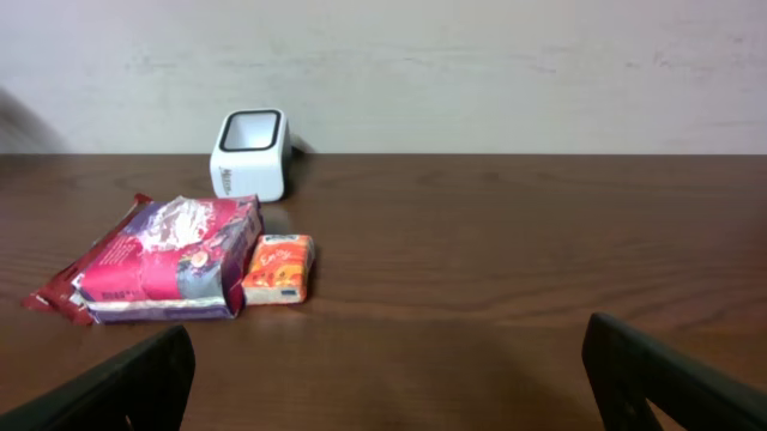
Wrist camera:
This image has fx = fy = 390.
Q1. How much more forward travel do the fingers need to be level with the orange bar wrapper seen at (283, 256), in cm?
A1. Something like 22.5 cm.

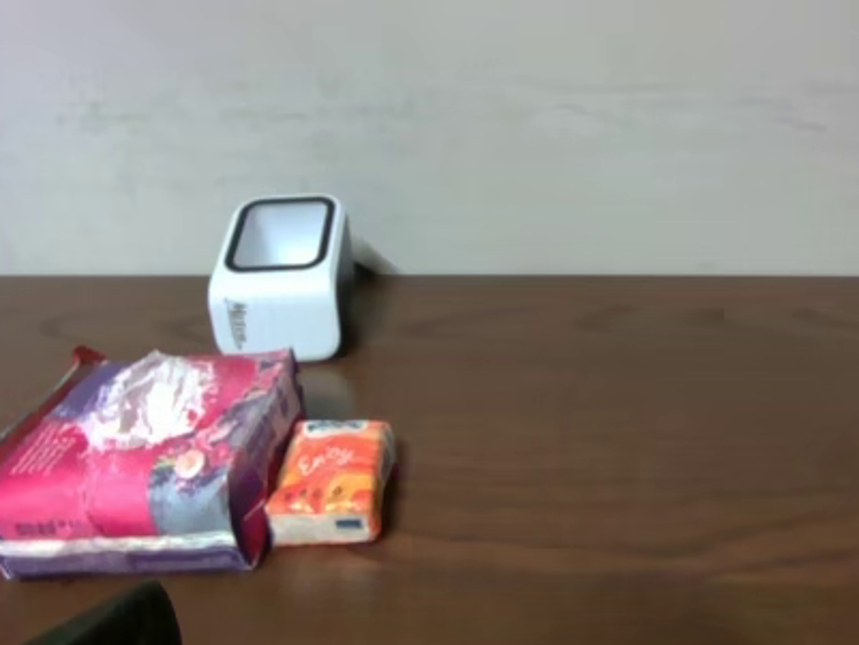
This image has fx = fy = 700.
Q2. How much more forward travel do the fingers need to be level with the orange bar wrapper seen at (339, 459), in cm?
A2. Something like 22.5 cm.

